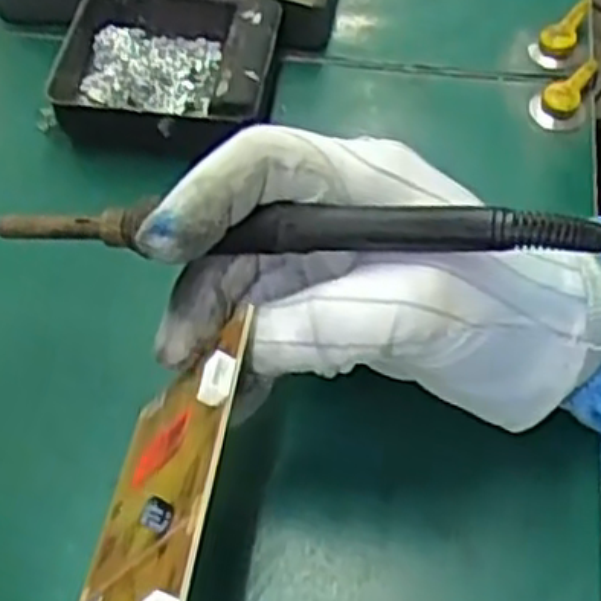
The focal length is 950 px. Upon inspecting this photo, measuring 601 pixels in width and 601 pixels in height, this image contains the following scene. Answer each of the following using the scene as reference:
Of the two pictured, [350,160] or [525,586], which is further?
[525,586]

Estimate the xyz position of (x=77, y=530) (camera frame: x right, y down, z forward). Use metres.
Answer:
(-0.075, 0.076, 0.319)

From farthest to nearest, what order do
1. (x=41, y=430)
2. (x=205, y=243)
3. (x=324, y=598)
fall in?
(x=41, y=430), (x=324, y=598), (x=205, y=243)

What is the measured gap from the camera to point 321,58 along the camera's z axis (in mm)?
452

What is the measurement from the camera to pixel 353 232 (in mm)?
276

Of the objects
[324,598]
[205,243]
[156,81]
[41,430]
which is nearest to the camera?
[205,243]

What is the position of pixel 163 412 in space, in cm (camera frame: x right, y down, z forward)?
(-4.2, 3.4, 29.1)

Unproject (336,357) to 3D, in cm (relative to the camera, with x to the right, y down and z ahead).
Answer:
(1.0, 1.6, 27.3)

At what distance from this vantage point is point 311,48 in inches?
17.91

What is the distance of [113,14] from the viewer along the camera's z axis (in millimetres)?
451

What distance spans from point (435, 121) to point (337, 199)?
166 mm

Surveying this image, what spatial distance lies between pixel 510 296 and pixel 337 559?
4.12 inches

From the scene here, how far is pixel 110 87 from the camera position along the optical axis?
0.433 m

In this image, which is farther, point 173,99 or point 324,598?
point 173,99

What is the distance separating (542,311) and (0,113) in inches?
10.96

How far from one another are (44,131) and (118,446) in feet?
0.549

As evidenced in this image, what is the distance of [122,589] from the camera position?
0.793 ft

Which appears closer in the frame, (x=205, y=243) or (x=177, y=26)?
(x=205, y=243)

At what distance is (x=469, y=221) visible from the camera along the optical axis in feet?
0.862

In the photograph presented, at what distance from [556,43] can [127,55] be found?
19.7cm

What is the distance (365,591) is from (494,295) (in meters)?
0.106

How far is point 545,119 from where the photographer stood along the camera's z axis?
42.8 centimetres

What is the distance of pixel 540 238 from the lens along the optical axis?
0.260 meters
